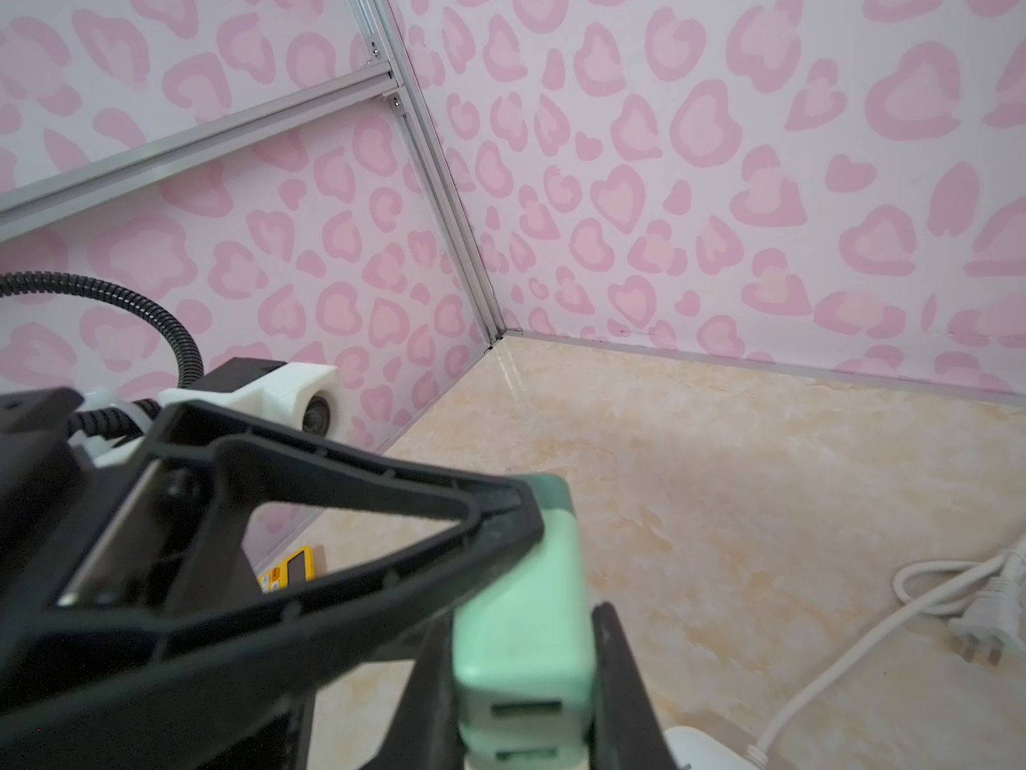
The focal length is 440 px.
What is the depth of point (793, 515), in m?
0.36
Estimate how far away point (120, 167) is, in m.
0.42
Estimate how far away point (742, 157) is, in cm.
43.3
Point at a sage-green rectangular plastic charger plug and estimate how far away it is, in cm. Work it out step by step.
Pixel: (524, 642)
Edge pixels: (453, 630), (590, 618)
Size in pixels = sqrt((590 - 453)^2 + (630 - 618)^2) = 138 px
Real size: about 2.4 cm
Depth = focal length * real size / size in pixels = 440 * 2.4 / 138 = 7.7 cm
